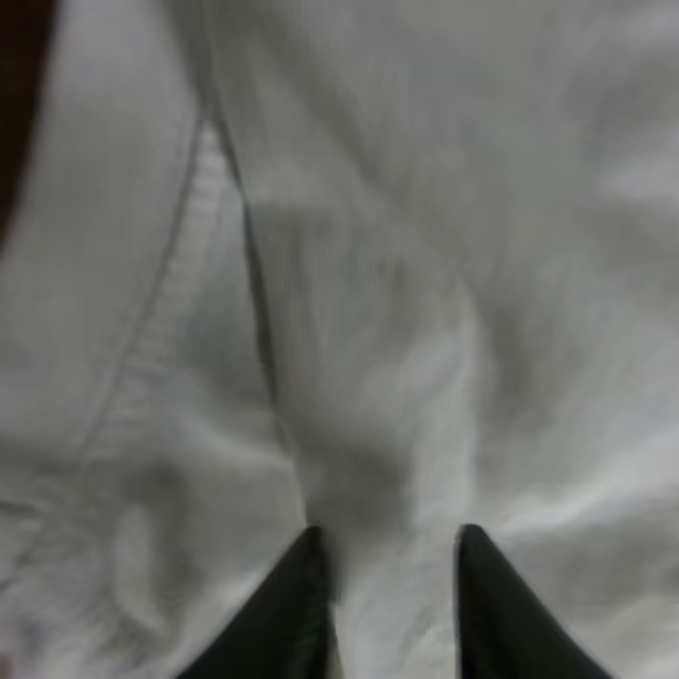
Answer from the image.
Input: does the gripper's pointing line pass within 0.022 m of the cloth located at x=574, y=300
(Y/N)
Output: N
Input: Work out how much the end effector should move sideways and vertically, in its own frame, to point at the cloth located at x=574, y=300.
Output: Right 0.031 m, up 0.032 m
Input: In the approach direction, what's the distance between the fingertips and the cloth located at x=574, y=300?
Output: Approx. 0.026 m
